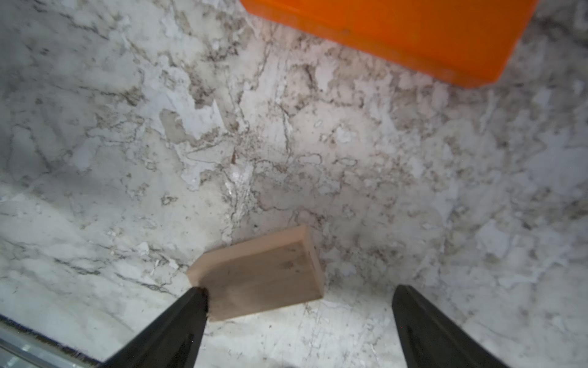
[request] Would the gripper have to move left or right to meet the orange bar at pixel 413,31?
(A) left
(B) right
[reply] B
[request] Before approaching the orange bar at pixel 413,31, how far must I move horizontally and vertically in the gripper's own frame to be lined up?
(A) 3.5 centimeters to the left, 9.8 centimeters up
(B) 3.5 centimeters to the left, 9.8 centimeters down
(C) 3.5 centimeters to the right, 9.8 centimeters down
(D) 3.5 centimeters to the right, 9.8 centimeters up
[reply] D
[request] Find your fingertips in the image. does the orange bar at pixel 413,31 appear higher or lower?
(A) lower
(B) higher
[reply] B
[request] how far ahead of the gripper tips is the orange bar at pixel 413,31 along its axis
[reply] 1.3 centimeters
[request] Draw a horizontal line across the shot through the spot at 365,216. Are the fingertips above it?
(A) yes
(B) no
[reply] B
